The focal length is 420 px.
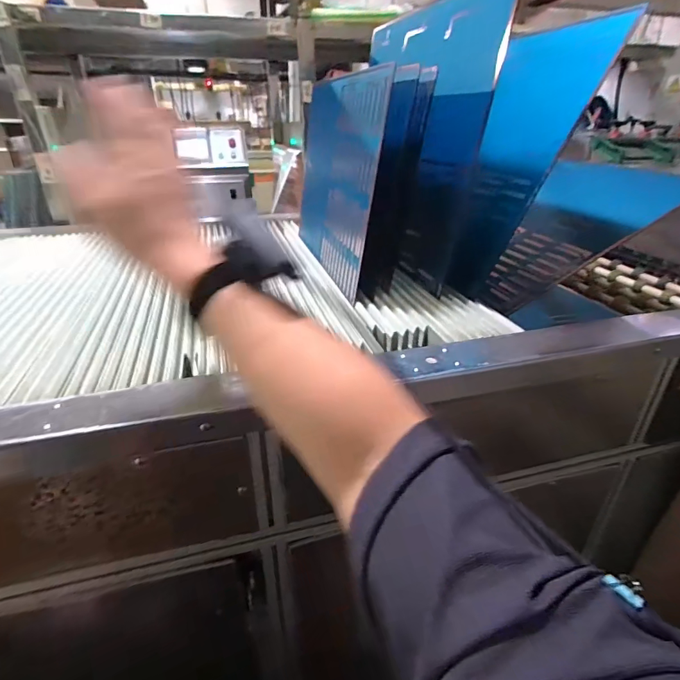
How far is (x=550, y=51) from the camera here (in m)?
0.593

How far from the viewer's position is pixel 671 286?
3.298 ft

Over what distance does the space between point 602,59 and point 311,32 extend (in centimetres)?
73.8

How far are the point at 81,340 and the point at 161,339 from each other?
91 millimetres

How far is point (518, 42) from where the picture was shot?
24.82 inches

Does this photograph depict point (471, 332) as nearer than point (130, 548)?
No

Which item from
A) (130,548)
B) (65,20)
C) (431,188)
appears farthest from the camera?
(65,20)

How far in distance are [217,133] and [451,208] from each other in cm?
205.6

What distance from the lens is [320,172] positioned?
0.793 meters

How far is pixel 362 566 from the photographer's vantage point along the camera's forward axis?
0.243m

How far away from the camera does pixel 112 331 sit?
0.519 meters

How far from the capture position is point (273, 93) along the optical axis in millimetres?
1554

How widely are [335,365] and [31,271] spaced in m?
0.673

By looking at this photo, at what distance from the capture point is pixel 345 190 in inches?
25.88

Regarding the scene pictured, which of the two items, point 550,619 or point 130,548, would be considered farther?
point 130,548

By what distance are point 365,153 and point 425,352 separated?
0.286 meters

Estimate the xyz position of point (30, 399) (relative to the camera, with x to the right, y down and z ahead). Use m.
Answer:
(-0.291, 0.056, 0.398)

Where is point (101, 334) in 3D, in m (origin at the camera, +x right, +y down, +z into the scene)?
(-0.288, -0.007, 0.511)

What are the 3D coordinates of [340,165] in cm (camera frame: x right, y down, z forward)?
(0.2, -28.0, 67.7)

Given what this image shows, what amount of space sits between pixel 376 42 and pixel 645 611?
0.981 meters

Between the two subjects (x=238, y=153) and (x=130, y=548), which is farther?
(x=238, y=153)

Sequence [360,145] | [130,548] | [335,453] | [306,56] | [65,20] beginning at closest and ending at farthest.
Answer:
[335,453] < [130,548] < [360,145] < [65,20] < [306,56]

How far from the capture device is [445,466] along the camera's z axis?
0.247 meters
